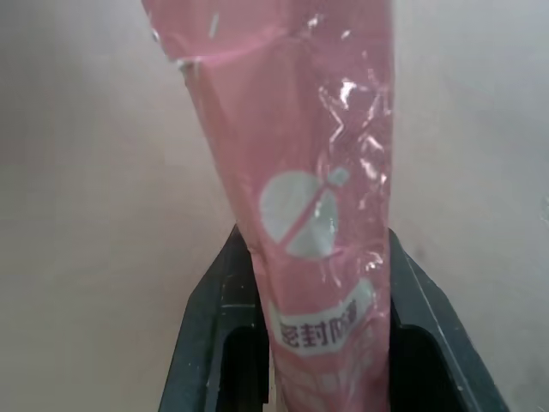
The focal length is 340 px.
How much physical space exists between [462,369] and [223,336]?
41 mm

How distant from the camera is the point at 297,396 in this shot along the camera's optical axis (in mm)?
60

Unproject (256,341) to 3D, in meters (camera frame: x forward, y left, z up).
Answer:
(0.062, 0.003, -0.025)

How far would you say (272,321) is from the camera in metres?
0.061

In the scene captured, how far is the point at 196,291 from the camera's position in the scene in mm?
66

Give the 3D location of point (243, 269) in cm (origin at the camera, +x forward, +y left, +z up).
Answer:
(6.9, 0.6, -1.3)

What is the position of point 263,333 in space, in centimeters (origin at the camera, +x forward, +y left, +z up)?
(6.3, 0.2, -2.4)

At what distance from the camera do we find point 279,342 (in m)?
0.061

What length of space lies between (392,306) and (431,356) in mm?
10

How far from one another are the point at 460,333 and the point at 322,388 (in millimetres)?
27

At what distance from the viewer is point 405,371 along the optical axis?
6.2cm

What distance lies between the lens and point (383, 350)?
0.061 metres

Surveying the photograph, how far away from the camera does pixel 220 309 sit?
0.063 metres

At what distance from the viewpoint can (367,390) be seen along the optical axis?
0.061 metres

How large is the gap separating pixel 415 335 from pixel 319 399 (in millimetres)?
20

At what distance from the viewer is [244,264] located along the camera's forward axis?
0.070 m
